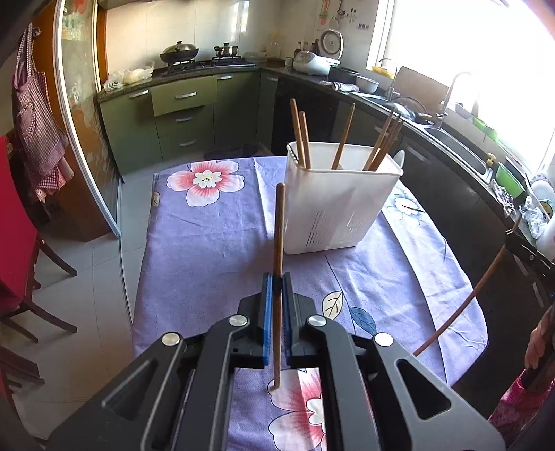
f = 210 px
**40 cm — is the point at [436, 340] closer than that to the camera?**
Yes

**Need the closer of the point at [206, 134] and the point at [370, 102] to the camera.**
The point at [370, 102]

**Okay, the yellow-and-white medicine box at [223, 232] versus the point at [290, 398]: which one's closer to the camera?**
Yellow-and-white medicine box not found

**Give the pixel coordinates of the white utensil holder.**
[340, 205]

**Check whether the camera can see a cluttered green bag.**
No

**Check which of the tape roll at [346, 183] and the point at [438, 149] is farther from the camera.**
Not visible

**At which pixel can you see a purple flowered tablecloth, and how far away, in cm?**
[207, 243], 32.5 cm

